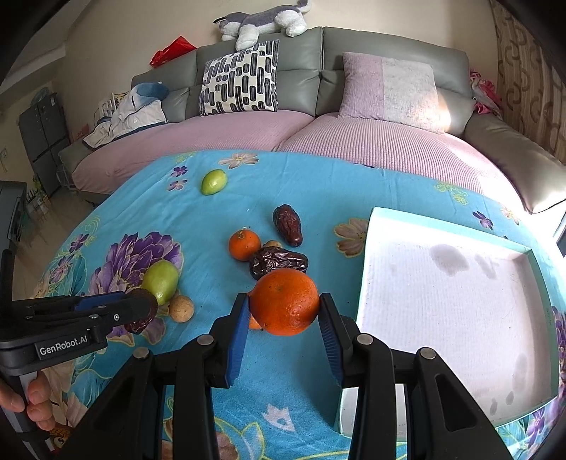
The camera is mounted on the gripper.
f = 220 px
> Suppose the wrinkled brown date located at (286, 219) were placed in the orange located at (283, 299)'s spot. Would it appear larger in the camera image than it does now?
Yes
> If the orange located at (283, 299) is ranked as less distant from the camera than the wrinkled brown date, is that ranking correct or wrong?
Correct
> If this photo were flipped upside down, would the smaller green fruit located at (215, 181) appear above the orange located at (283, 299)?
No
